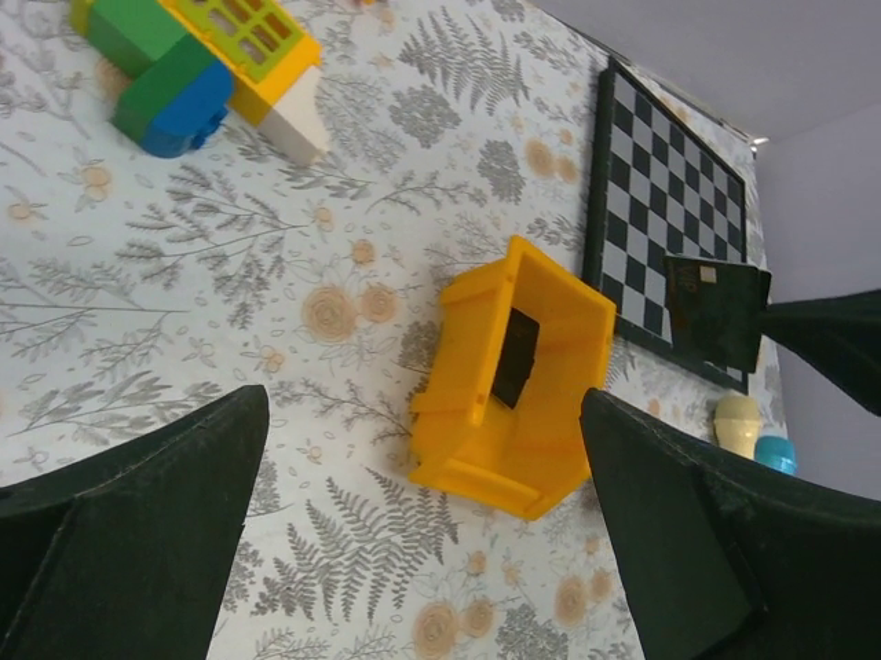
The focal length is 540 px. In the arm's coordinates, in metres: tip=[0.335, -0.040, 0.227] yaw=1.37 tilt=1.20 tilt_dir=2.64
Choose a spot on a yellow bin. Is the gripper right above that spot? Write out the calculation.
Yellow bin: at (515, 459)
Going straight down, the gripper lands at: (210, 429)
Offset right in the picture ~ 0.237 m
Offset up in the picture ~ -0.017 m
Picture right, in the arm's axes = (cos(yaw), sin(yaw)) = (cos(1.37), sin(1.37)) = (0.199, 0.980)
Picture up, in the arm's axes = (-sin(yaw), cos(yaw)) = (-0.980, 0.199)
Move = offset right * picture right + offset up * picture up = 0.237 * (0.199, 0.980) + (-0.017) * (-0.980, 0.199) = (0.064, 0.229) m
New position = tip + move = (0.335, -0.040) + (0.064, 0.229) = (0.399, 0.189) m
Distance to move = sqrt(0.064**2 + 0.229**2) = 0.238 m
Lined up (within 0.02 m)? 0.238 >= 0.02, so no
